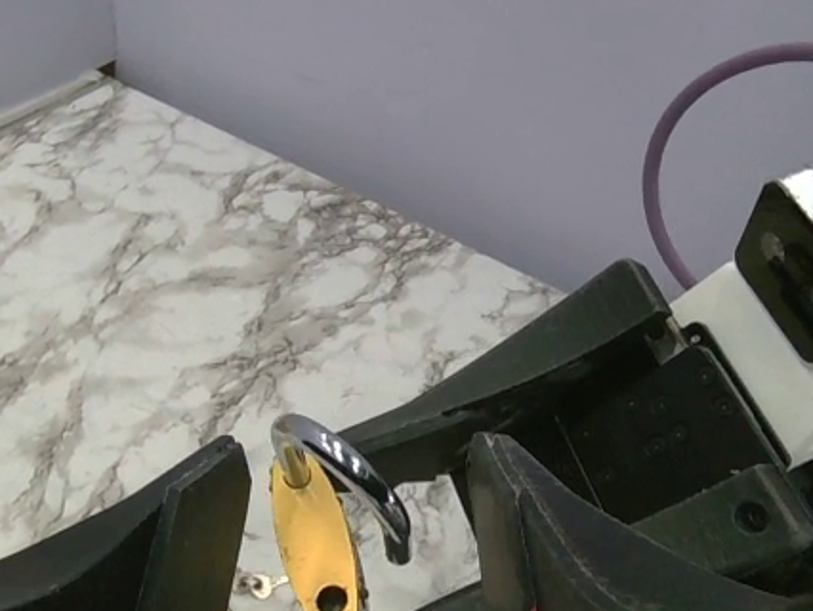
> How far must the arm move sideways so the gripper is aligned with the padlock at (317,548) in centimeters? Format: JSON Count right as positive.
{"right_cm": -1.1}
